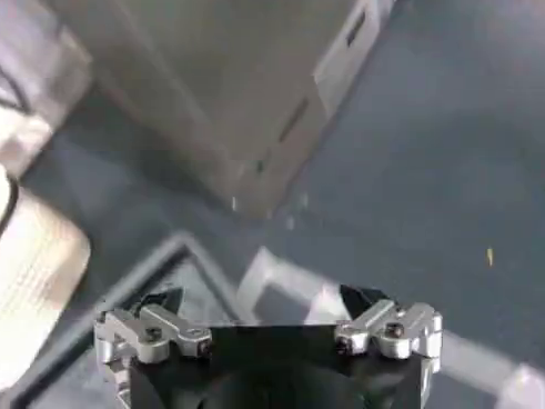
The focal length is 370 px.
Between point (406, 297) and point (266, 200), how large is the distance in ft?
0.83

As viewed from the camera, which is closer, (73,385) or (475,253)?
(73,385)

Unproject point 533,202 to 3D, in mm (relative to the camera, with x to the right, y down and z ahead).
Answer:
(344, -2, 506)

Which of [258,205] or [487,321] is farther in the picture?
[258,205]

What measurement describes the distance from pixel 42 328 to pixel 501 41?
0.93 metres

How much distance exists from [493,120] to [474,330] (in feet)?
1.05

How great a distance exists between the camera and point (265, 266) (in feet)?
1.93

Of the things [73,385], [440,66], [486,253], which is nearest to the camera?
[73,385]

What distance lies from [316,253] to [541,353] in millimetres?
288

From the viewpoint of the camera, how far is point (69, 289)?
653 millimetres

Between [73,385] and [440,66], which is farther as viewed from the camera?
[440,66]

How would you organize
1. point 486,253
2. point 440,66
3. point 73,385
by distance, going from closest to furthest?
point 73,385, point 486,253, point 440,66

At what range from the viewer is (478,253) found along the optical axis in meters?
0.50

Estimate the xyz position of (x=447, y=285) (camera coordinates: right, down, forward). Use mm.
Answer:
(227, 105, 489)

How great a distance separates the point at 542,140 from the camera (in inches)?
21.38

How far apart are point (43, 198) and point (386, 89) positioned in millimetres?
827

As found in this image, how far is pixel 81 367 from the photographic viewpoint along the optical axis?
1.260ft

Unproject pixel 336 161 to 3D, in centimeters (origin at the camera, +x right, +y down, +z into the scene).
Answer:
(10.9, -7.3, 64.1)

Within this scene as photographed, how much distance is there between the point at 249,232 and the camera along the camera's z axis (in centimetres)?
62.9

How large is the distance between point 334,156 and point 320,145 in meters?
0.04

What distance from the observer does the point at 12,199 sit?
541 millimetres

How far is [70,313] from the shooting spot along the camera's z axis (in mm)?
666

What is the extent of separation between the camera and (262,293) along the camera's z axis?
56.6cm
